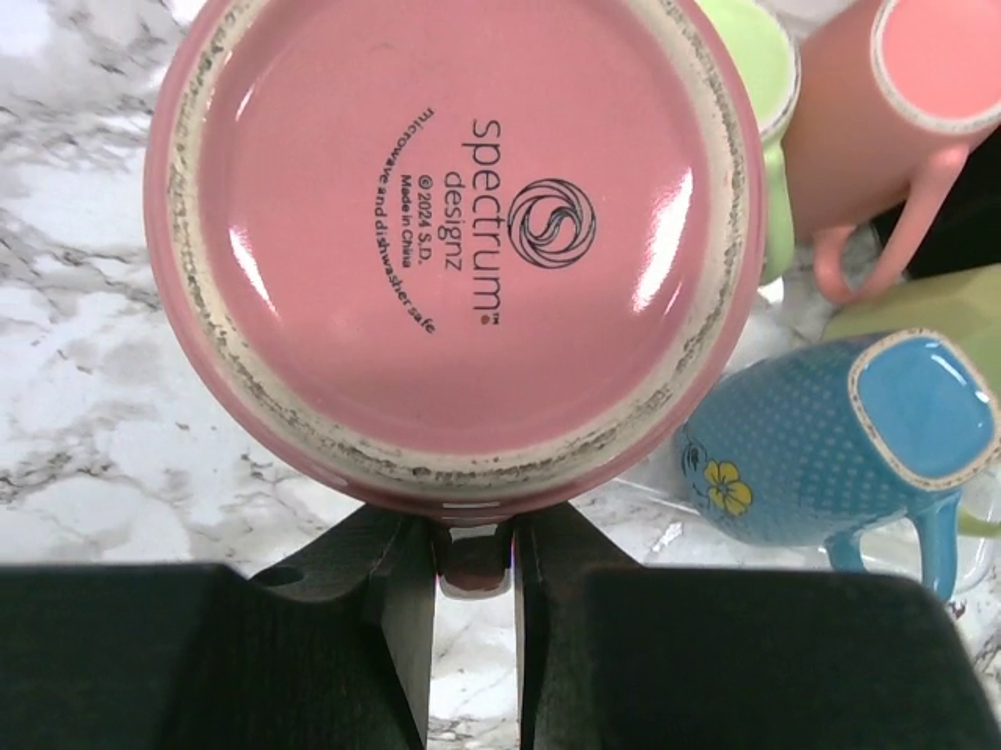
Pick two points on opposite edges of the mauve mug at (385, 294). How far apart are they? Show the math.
True size ≈ 8.4 cm
Opposite edges: (161, 294), (753, 294)
Size in the image = 753 - 161 = 592 px
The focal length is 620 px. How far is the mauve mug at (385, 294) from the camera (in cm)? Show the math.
Distance = focal length · true size / size in the image = 620 · 8.4 / 592 = 8.8 cm
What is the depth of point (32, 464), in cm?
28.9
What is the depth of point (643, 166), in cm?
8.7
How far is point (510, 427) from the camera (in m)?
0.088
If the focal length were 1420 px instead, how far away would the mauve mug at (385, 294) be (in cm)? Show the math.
Distance = focal length · true size / size in the image = 1420 · 8.4 / 592 = 20.1 cm
